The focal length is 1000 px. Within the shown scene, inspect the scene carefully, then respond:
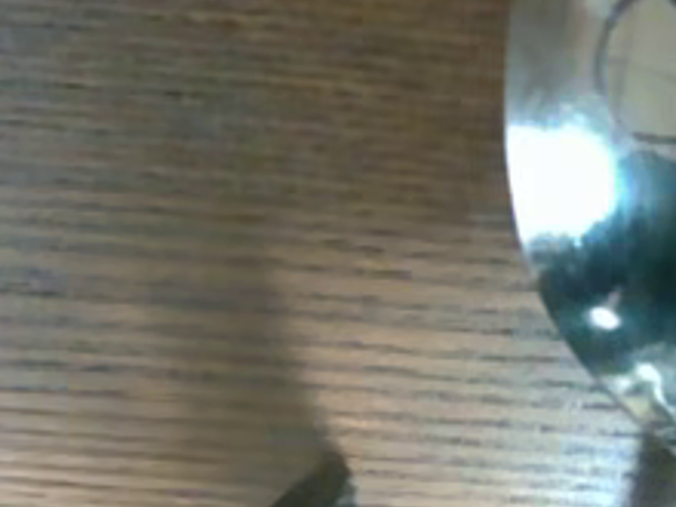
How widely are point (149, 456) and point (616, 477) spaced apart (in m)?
0.04

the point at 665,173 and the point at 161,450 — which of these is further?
the point at 161,450

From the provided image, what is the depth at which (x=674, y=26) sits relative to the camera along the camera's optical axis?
0.06m

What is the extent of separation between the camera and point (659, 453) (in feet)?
0.30

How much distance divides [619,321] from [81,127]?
4.4cm

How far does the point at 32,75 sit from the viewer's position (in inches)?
3.18

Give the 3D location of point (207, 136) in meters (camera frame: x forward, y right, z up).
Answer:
(0.081, -0.010, 0.009)

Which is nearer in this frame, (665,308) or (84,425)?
(665,308)

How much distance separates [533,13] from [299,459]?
5.1 centimetres

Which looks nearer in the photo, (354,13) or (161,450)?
(354,13)

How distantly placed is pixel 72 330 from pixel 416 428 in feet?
0.10

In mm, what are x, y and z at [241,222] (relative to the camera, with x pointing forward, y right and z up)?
(85, -7, 3)

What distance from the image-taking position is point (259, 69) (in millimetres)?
77

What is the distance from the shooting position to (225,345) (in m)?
0.09

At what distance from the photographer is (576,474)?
94 millimetres

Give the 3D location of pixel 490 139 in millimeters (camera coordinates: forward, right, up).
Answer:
(76, 12, 9)

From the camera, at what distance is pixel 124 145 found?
0.08 meters

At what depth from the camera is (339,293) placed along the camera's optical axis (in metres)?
0.09

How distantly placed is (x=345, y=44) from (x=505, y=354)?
0.03 meters

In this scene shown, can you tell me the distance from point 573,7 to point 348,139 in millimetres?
22

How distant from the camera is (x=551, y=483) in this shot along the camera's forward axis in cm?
9.5
